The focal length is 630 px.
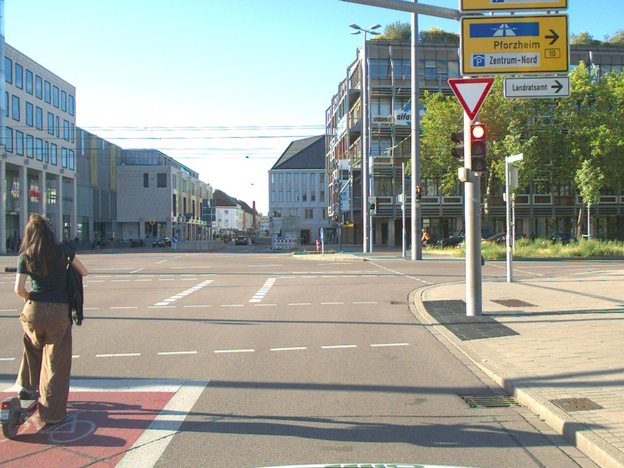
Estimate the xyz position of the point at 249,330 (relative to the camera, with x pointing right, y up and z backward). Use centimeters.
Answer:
(-94, -140, -963)

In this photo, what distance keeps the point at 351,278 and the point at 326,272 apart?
309 centimetres

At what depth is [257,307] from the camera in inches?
492

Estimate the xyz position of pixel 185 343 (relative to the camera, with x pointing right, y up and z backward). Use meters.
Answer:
(-1.72, -1.40, -8.62)

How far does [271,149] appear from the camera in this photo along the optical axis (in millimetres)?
34259

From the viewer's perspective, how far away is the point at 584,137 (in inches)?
2146

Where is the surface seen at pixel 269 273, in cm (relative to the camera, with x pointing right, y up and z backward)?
(-148, -132, -2214)

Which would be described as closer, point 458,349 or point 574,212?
point 458,349

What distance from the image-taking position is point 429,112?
65.4 metres

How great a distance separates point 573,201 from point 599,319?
207ft

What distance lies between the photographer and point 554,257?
29.1m

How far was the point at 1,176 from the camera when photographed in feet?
219

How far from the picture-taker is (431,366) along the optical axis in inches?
281

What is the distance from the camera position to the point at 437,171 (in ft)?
192

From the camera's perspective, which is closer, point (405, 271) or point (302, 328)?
point (302, 328)

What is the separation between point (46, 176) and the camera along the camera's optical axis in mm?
77683

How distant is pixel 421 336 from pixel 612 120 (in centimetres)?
5530

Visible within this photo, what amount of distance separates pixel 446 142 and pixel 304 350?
54355 mm

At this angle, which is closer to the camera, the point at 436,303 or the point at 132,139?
the point at 436,303

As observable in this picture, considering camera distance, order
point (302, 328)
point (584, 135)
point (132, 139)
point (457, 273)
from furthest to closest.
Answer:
point (584, 135) > point (132, 139) > point (457, 273) > point (302, 328)

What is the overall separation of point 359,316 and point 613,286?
796 centimetres

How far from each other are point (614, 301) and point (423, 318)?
14.3 ft

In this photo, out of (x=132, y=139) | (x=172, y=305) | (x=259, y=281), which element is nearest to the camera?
(x=172, y=305)
